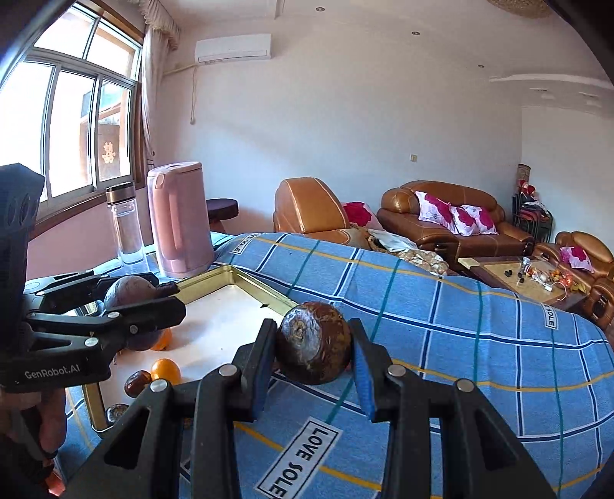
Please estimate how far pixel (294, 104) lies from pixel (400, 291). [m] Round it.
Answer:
~2.44 metres
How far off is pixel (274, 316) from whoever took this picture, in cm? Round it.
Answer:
Approximately 34 centimetres.
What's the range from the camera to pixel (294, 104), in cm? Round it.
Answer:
206 centimetres, roughly.
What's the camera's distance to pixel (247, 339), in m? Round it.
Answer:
Somewhere near 0.29 metres.
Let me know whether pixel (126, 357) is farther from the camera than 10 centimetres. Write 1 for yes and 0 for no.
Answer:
1
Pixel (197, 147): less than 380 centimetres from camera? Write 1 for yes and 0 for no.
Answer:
1
